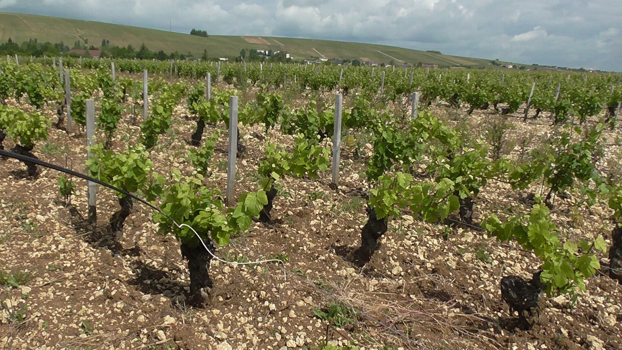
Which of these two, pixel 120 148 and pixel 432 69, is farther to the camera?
pixel 432 69

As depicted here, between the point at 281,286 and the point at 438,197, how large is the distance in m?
1.78

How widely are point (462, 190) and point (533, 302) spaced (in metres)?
1.71

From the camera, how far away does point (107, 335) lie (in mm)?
3016

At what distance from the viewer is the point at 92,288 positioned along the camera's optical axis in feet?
11.6

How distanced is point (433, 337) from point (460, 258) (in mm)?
1582

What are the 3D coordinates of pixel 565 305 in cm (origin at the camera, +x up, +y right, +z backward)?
(-135, 263, -391)

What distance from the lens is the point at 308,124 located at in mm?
7410

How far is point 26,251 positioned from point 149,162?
1680mm

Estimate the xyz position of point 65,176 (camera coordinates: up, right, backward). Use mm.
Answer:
(-14, -3417, -5262)

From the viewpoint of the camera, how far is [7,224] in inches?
173

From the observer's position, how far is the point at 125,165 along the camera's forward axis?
12.6 feet

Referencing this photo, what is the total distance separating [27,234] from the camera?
4250mm

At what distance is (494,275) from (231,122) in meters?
3.96

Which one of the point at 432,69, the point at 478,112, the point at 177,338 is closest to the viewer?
the point at 177,338

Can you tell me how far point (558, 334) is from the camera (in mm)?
3482

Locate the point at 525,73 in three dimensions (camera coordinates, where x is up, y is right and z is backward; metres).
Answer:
(8.01, 16.91, -29.83)

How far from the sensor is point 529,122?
1311 centimetres

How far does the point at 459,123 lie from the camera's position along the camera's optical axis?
12.0 metres

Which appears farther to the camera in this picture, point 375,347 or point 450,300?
point 450,300

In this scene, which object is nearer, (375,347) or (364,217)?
(375,347)

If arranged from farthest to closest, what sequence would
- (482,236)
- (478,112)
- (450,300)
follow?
(478,112) > (482,236) > (450,300)

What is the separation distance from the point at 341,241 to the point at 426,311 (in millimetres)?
1453
